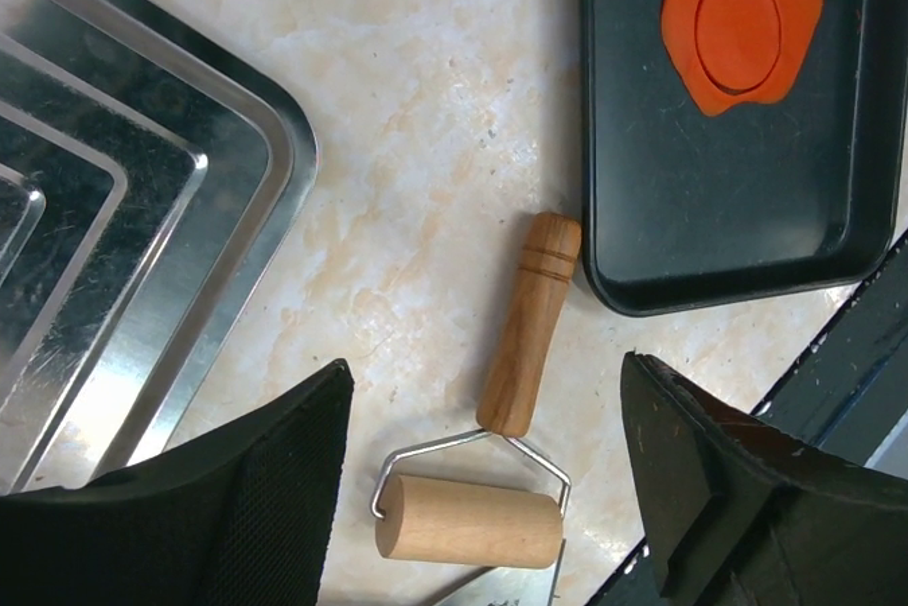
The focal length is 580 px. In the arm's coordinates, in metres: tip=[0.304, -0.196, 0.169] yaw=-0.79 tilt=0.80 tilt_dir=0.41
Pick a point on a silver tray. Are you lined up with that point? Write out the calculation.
Silver tray: at (115, 150)
Where the gripper would land if lowered straight down: (388, 295)
Offset right in the image ≈ -0.113 m
Offset up in the image ≈ 0.067 m
Image right, in the arm's axes = (cos(yaw), sin(yaw)) = (cos(-0.79), sin(-0.79)) = (0.704, -0.710)
Image up, in the arm's axes = (-sin(yaw), cos(yaw)) = (0.710, 0.704)
Move = offset right × image right + offset up × image up = -0.113 × (0.704, -0.710) + 0.067 × (0.710, 0.704) = (-0.032, 0.127) m
New position = tip + move = (0.304, -0.196) + (-0.032, 0.127) = (0.272, -0.069) m
Length of the move = √((-0.032)² + 0.127²) = 0.131 m
Lined up (within 0.02 m)? 0.131 ≥ 0.02, so no
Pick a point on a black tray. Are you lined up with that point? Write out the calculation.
Black tray: at (740, 199)
Where the gripper would land if lowered straight down: (388, 295)
Offset right in the image ≈ 0.223 m
Offset up in the image ≈ 0.051 m
Image right, in the arm's axes = (cos(yaw), sin(yaw)) = (cos(-0.79), sin(-0.79)) = (0.704, -0.710)
Image up, in the arm's axes = (-sin(yaw), cos(yaw)) = (0.710, 0.704)
Move = offset right × image right + offset up × image up = 0.223 × (0.704, -0.710) + 0.051 × (0.710, 0.704) = (0.193, -0.122) m
New position = tip + move = (0.304, -0.196) + (0.193, -0.122) = (0.497, -0.318) m
Length of the move = √(0.193² + (-0.122)²) = 0.228 m
Lined up (within 0.02 m)? 0.228 ≥ 0.02, so no
